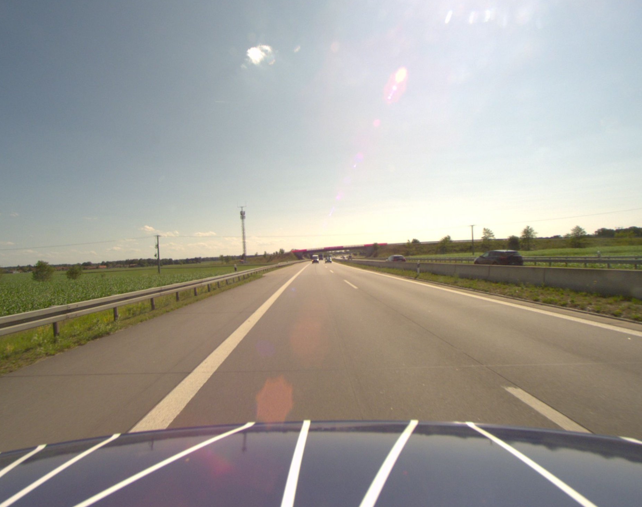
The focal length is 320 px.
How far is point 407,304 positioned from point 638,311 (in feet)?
18.1

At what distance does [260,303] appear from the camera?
38.4ft

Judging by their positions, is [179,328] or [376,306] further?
[376,306]

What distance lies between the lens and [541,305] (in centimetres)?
977

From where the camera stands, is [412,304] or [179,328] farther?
[412,304]

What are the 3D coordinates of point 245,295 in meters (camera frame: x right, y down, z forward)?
(-3.52, 1.95, 14.54)

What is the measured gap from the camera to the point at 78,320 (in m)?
6.45

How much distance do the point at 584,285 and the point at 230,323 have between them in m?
10.5

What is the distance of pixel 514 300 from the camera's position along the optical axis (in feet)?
35.9

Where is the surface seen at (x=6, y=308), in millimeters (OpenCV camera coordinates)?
(-23238, 4089, 22278)

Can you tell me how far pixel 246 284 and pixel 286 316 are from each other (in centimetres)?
1232

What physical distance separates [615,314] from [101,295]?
3527cm

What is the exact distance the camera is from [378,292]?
47.0 feet

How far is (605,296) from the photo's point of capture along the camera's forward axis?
356 inches

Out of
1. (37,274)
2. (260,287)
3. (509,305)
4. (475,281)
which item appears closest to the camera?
(509,305)

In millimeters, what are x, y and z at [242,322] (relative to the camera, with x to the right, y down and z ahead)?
(-2110, 1842, 8357)

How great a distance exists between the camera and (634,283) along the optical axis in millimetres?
8406

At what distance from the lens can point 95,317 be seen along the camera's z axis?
22.8ft

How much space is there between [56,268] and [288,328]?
309 feet

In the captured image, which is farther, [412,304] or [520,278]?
[520,278]

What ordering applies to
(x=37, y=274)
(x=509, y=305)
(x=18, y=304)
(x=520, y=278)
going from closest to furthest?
(x=509, y=305) → (x=520, y=278) → (x=18, y=304) → (x=37, y=274)

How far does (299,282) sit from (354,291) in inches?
265

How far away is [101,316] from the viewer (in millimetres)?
7182
